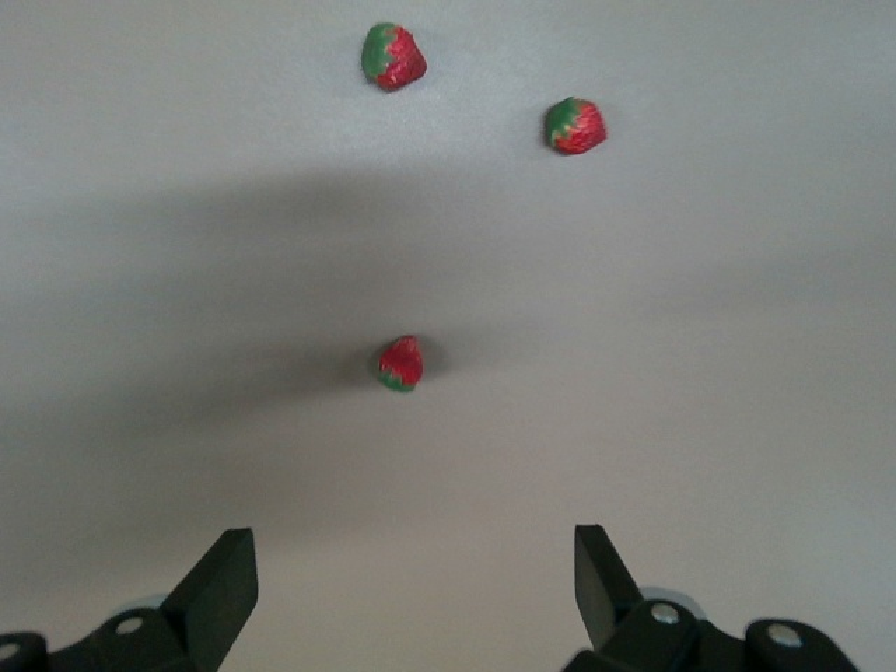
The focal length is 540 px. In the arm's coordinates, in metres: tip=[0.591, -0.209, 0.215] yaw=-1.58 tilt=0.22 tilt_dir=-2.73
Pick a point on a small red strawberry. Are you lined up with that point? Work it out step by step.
Small red strawberry: at (402, 360)
Spot straight below the gripper: (403, 325)
Offset right in the image ≈ -0.002 m
Offset up in the image ≈ -0.018 m
Image right, in the arm's axes = (cos(yaw), sin(yaw)) = (cos(-1.58), sin(-1.58)) = (-0.009, -1.000)
Image up, in the arm's axes = (-sin(yaw), cos(yaw)) = (1.000, -0.009)
Move = offset right × image right + offset up × image up = -0.002 × (-0.009, -1.000) + (-0.018) × (1.000, -0.009) = (-0.018, 0.002) m
Goal = tip + move = (0.591, -0.209) + (-0.018, 0.002) = (0.573, -0.207) m
Distance to move = √((-0.018)² + 0.002²) = 0.018 m
Lined up (within 0.02 m)? 0.018 < 0.02, so yes
